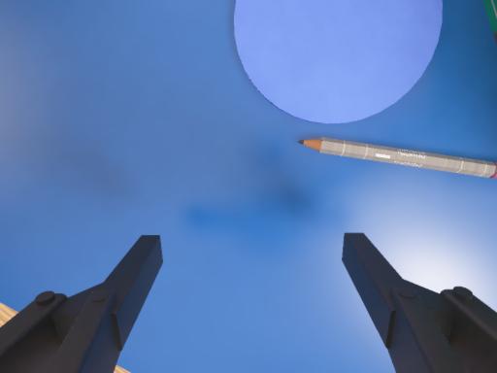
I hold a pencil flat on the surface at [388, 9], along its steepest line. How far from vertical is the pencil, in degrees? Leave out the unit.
90
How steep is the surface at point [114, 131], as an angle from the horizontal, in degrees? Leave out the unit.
0
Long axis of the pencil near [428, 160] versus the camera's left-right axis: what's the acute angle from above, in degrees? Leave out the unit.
9
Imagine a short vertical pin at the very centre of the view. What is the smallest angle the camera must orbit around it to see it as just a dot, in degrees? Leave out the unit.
7
